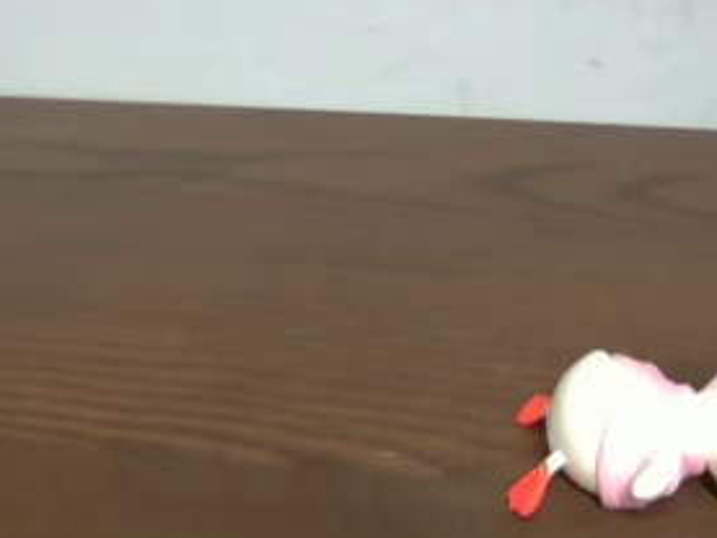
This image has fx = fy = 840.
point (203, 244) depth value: 47.9 centimeters.
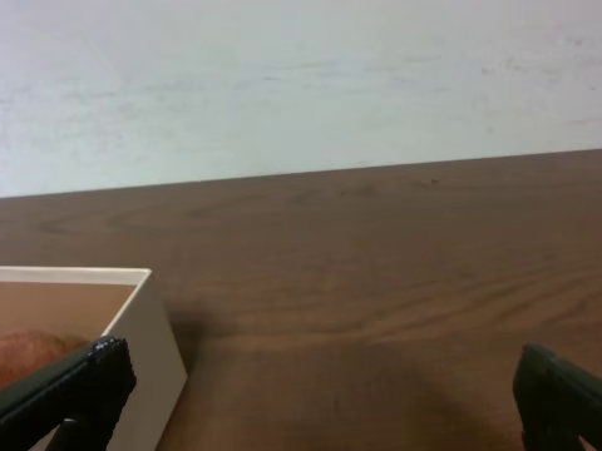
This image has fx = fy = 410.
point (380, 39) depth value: 52.5 centimeters.
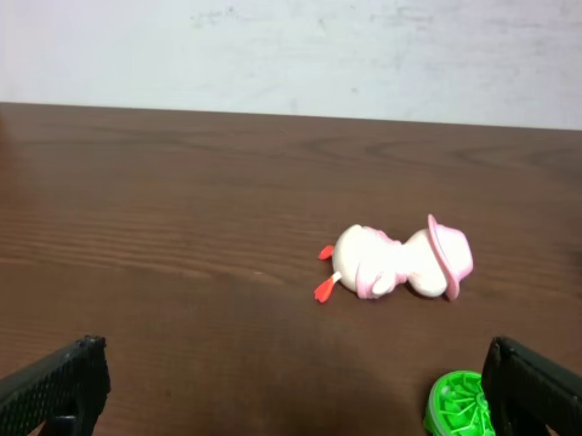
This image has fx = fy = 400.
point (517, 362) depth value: 7.8 centimeters.
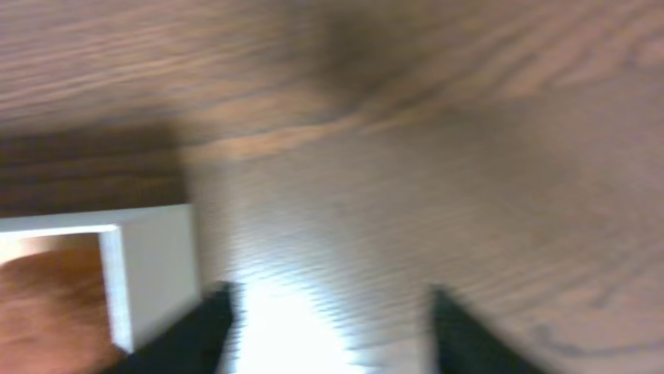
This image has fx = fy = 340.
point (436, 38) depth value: 25.6 centimeters.
